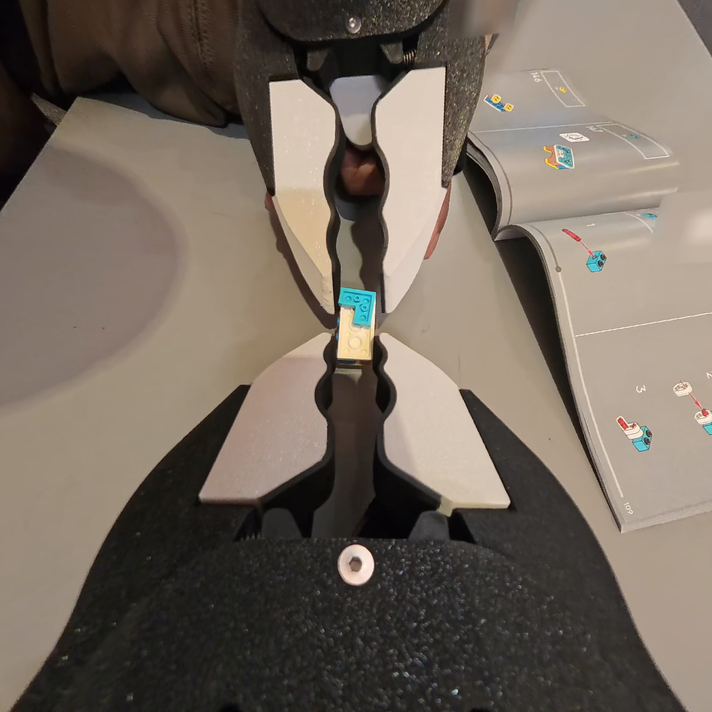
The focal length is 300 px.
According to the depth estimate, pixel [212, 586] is 4.7 cm from the camera.
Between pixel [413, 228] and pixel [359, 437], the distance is 10.1 cm.
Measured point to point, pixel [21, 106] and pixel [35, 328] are 17.3 cm apart.
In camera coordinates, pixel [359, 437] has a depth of 15.3 cm.
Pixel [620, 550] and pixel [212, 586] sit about 18.3 cm from each other.
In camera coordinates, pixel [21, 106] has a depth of 20.7 cm.
